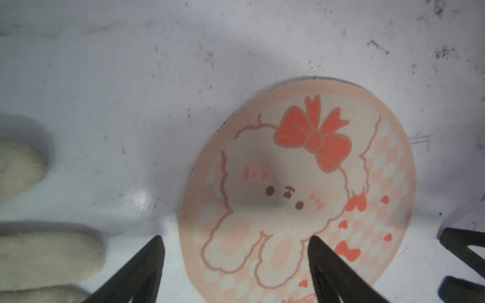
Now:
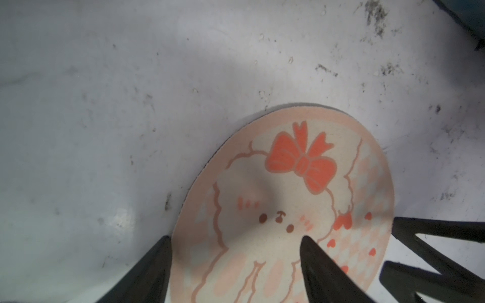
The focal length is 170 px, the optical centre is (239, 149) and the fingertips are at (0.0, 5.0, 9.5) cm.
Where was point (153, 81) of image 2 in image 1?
[215, 41]
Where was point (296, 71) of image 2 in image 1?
[348, 45]
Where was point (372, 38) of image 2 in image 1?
[430, 17]
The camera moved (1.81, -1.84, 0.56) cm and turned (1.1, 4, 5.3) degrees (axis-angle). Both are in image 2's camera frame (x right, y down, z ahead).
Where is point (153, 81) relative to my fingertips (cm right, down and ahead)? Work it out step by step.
In image 1: (215, 41)
Lens distortion: small
Corrected for the turn = (215, 41) rotated by (-1.1, -4, -5.3) degrees = (193, 47)
Disparity in x = 193 − 153 = 40 px
Pixels from centre = 193 − 239 = -46 px
Depth = (focal length × move right − pixels from centre × move ahead) / disparity = (170 × 1.81 − (-46) × 0.56) / 40 = (307.7 − (-25.76)) / 40 = 333.46 / 40 = 8.3 cm
Right of the camera ≈ -4.2 cm
Down from the camera ≈ -3.1 cm
From the fingertips = (right, down, depth) − fingertips = (-4.2, -3.1, 8.3) − (0.0, 5.0, 9.5) = (-4.2, -8.1, -1.2) cm
Is that point where the fingertips would close? no
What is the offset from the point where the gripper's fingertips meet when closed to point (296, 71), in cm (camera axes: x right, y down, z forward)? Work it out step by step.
In image 1: (348, 45)
Lens distortion: small
Corrected for the turn = (348, 45) rotated by (-1.1, -4, -5.3) degrees = (322, 45)
Disparity in x = 322 − 296 = 26 px
Pixels from centre = 322 − 239 = 83 px
Depth = (focal length × move right − pixels from centre × move ahead) / disparity = (170 × 1.81 − 83 × 0.56) / 26 = (307.7 − 46.48) / 26 = 261.22 / 26 = 10.0 cm
Right of the camera ≈ 3.4 cm
Down from the camera ≈ -4.3 cm
From the fingertips = (right, down, depth) − fingertips = (3.4, -4.3, 10.0) − (0.0, 5.0, 9.5) = (3.4, -9.3, 0.5) cm
Is that point where the fingertips would close? no
